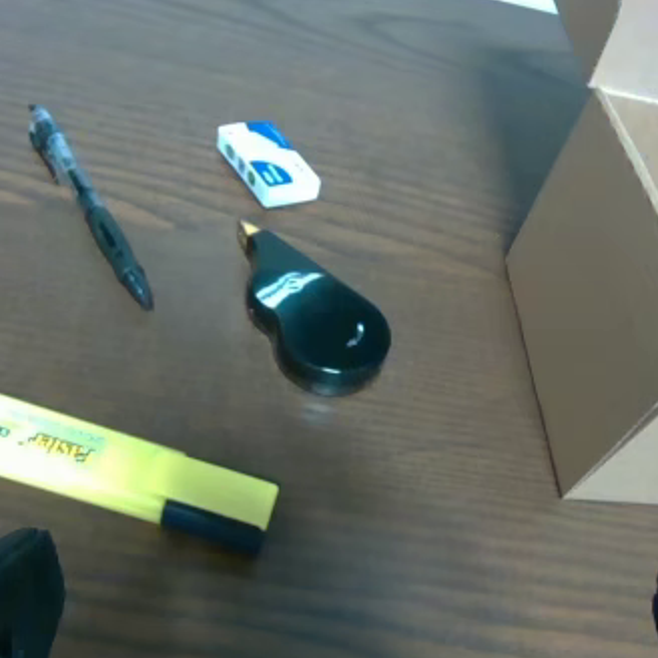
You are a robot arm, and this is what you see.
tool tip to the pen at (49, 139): 0.286 m
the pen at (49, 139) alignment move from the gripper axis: 0.145 m left, then 0.022 m up
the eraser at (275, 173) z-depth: 0.315 m
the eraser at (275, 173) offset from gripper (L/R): 0.038 m left
